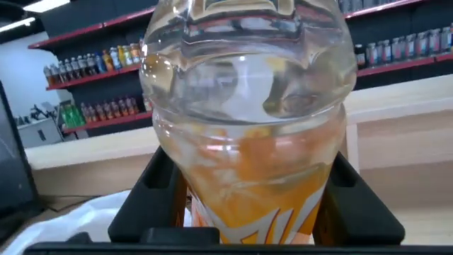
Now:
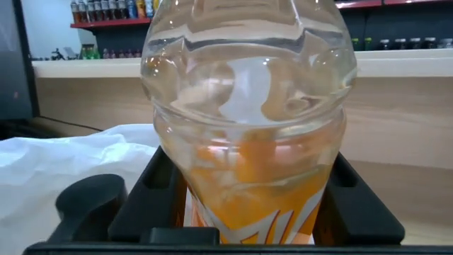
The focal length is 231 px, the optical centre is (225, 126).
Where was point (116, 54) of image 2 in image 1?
[92, 106]
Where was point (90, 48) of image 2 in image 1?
[68, 105]
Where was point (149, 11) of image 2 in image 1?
[117, 64]
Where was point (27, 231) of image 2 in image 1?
out of view
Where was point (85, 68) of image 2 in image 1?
[65, 159]
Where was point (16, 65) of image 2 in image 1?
[16, 164]
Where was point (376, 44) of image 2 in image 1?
hidden
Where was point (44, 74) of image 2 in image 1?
[36, 166]
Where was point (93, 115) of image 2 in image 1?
[77, 182]
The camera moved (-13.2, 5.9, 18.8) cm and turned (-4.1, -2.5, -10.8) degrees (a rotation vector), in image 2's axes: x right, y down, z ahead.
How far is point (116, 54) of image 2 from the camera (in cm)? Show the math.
Match in image 1: (92, 106)
Lens distortion: small
With the camera's turn undone = (92, 106) rotated by (4.1, 2.5, 10.8) degrees = (111, 66)
Shift in y = 66 - 54 = 12 px
Pixels from centre = 66 - 126 = -60 px
Depth = (focal length · move down - pixels from centre · move ahead) / shift = (231 · 5.9 - (-60) · 18.8) / 12 = (1362.9 - (-1128)) / 12 = 2490.9 / 12 = 207.6 cm
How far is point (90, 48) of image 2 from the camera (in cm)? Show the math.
Match in image 1: (68, 105)
Lens distortion: small
With the camera's turn undone = (68, 105) rotated by (4.1, 2.5, 10.8) degrees = (88, 61)
Shift in y = 61 - 48 = 13 px
Pixels from centre = 61 - 126 = -65 px
Depth = (focal length · move down - pixels from centre · move ahead) / shift = (231 · 5.9 - (-65) · 18.8) / 13 = (1362.9 - (-1222)) / 13 = 2584.9 / 13 = 198.8 cm
